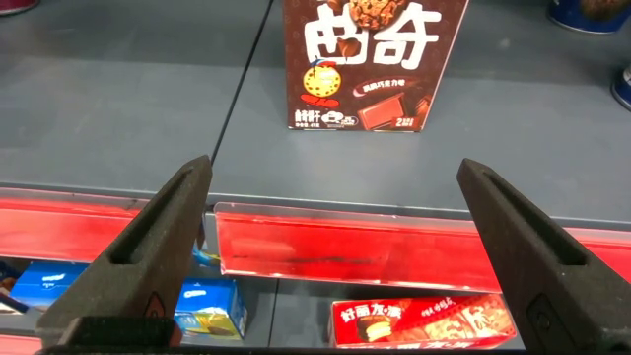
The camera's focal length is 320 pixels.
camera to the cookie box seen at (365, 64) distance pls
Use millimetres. 177mm.
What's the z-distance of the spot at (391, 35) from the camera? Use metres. 0.165m.
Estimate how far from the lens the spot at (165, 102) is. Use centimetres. 23.6cm.
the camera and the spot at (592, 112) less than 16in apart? Yes.
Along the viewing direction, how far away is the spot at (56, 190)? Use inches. 7.4in.
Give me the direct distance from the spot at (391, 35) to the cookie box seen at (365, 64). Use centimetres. 2.0cm.
